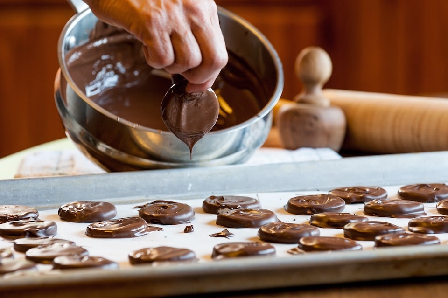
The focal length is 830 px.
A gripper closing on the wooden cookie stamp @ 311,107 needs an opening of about seven centimetres.
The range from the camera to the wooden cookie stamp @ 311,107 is ninety-five centimetres.
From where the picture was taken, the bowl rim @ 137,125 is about seventy-two centimetres away.
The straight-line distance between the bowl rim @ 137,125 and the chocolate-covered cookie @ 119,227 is thirteen centimetres.
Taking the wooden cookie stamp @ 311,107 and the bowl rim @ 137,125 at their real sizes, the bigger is the bowl rim.
